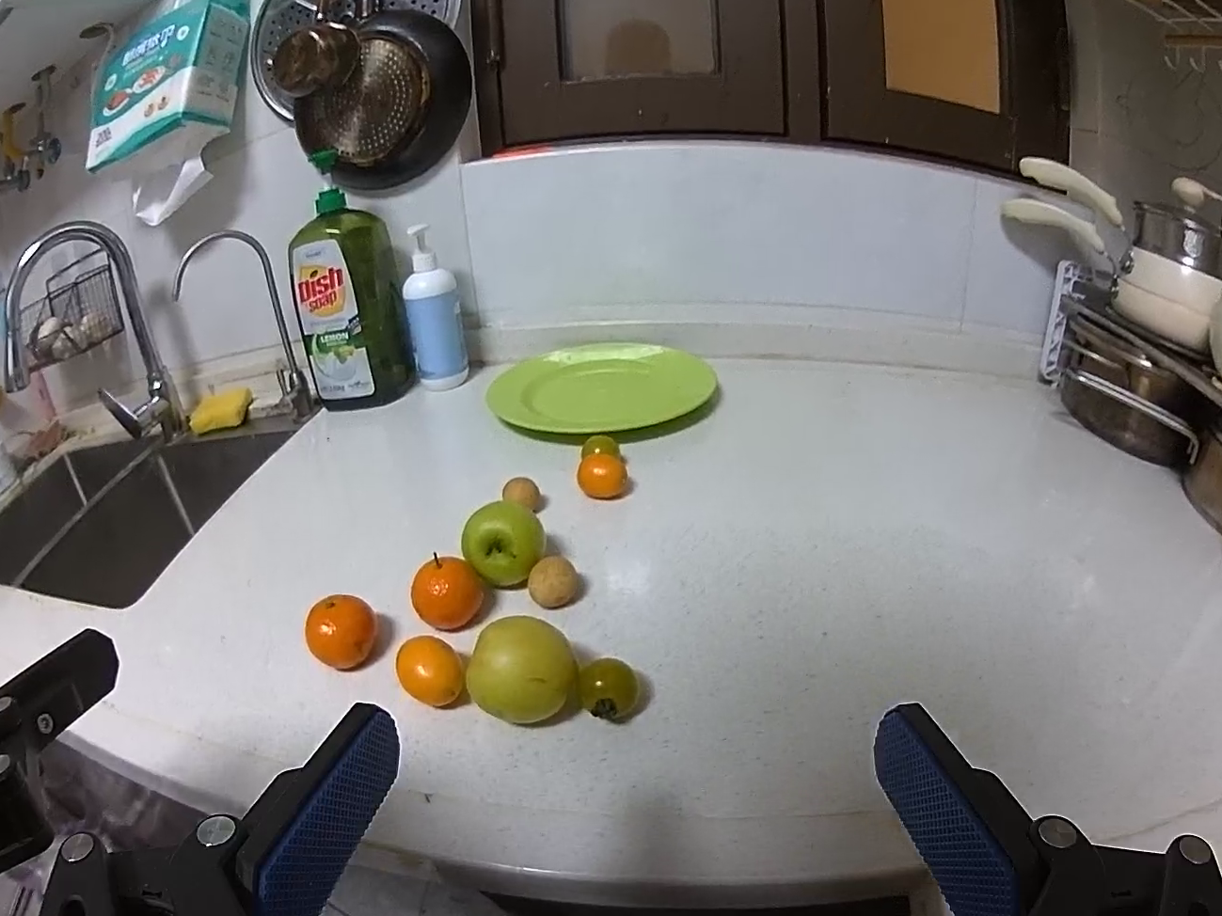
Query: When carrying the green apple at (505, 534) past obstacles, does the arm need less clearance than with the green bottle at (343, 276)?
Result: yes
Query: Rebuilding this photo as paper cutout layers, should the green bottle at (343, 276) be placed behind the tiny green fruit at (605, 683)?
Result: yes
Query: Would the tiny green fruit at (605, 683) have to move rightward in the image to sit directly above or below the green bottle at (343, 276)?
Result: no
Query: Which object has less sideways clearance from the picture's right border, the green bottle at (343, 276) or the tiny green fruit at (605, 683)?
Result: the tiny green fruit
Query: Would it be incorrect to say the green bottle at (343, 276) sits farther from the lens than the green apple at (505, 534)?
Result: no
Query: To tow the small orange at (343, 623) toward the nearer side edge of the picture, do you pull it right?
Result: no
